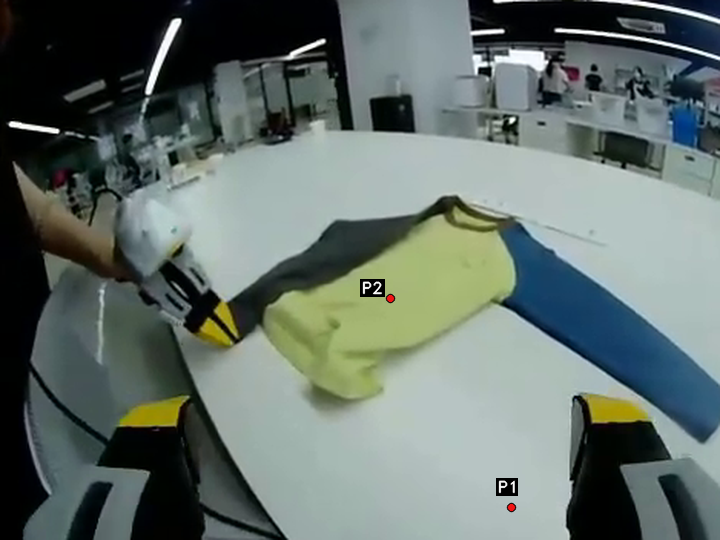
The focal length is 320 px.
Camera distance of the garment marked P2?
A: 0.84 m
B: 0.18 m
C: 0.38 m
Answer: C
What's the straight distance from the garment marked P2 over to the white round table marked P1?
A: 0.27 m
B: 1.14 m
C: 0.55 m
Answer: A
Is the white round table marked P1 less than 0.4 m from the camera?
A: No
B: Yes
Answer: B
